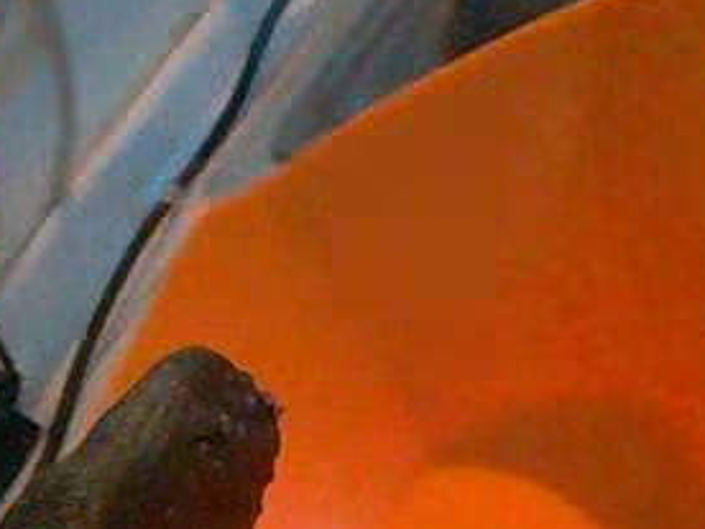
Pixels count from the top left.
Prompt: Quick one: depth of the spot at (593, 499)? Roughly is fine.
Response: The depth is 0.17 m.

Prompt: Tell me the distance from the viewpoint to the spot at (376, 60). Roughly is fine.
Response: I'd estimate 0.40 m.

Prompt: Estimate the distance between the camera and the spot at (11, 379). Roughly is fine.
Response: Close to 0.44 m.

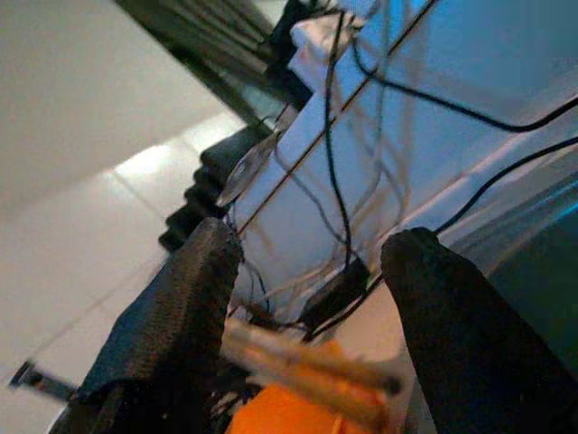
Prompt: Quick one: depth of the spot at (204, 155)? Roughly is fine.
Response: The depth is 0.66 m.

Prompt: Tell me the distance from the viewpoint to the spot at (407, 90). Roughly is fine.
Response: I'd estimate 0.32 m.

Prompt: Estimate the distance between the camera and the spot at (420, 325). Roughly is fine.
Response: Close to 0.08 m.

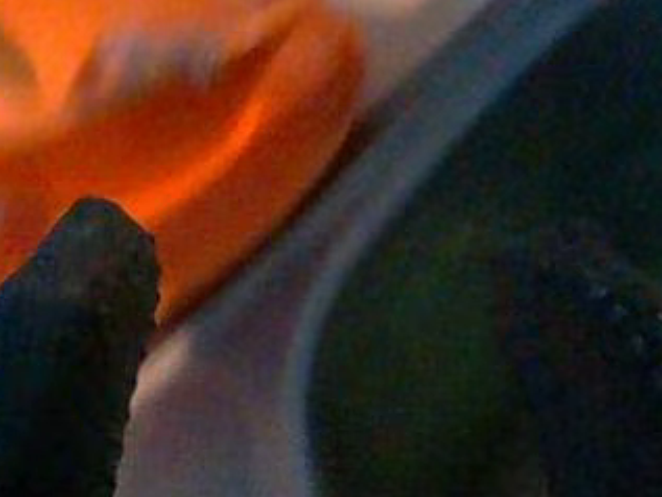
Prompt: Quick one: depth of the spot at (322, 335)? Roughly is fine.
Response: The depth is 0.20 m.

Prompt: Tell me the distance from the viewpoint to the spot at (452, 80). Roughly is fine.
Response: I'd estimate 0.29 m.

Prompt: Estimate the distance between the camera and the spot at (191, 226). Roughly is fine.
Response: Close to 0.23 m.

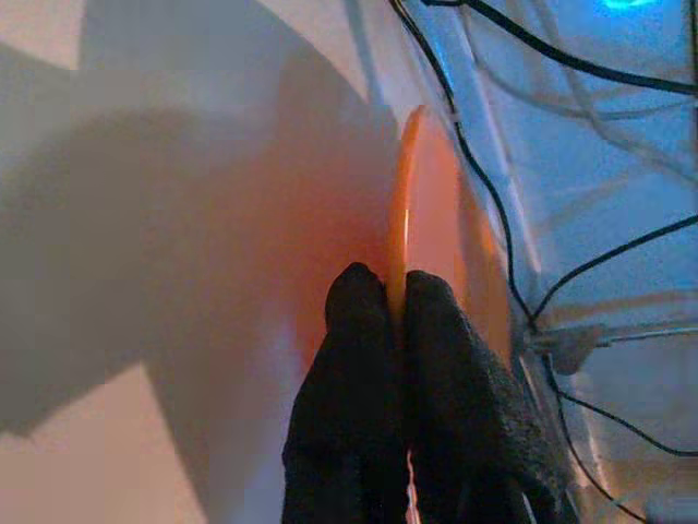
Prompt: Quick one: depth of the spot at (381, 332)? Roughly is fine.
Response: The depth is 0.07 m.

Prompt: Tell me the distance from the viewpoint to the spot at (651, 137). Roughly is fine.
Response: I'd estimate 0.38 m.

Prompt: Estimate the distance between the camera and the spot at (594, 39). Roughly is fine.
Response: Close to 0.34 m.

